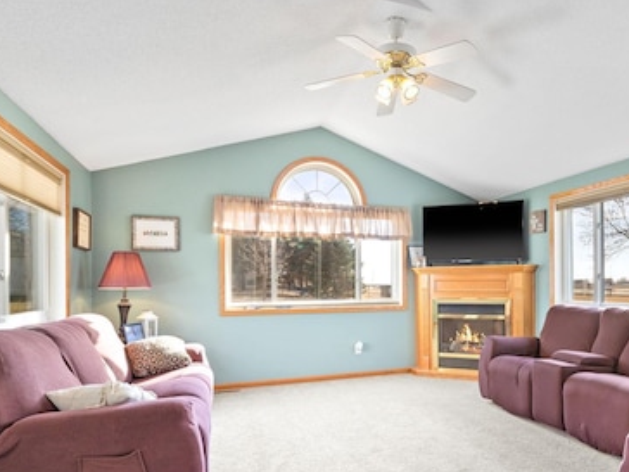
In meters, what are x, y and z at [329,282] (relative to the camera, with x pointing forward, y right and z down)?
(5.78, 0.20, 0.54)

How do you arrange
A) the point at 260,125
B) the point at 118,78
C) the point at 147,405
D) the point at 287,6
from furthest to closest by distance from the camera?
the point at 260,125 > the point at 118,78 > the point at 287,6 > the point at 147,405

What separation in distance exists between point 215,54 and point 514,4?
1739mm

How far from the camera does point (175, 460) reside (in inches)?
84.3

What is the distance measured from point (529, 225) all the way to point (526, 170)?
28.0 inches

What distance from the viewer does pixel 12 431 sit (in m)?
2.10

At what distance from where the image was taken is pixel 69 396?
7.69 feet

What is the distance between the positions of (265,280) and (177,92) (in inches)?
93.7

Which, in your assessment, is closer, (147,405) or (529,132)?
(147,405)

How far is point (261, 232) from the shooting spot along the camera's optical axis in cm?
543

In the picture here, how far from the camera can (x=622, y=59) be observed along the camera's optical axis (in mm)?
2808

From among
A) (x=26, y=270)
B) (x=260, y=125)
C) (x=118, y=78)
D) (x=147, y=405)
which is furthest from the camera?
(x=260, y=125)

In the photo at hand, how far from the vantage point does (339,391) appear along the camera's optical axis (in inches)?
192

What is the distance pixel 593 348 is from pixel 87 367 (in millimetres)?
3491

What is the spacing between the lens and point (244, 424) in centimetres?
392

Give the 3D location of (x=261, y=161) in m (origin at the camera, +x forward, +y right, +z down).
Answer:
(5.60, -0.50, -0.76)

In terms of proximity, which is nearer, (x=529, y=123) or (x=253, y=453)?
(x=253, y=453)

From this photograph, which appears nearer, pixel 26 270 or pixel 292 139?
pixel 26 270

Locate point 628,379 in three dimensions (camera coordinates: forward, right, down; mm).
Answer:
(2962, 2066, 942)

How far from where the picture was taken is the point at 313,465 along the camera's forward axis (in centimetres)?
293

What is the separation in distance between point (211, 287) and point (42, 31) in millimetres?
3086

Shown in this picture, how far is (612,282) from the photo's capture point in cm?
429

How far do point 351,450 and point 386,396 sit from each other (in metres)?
1.49
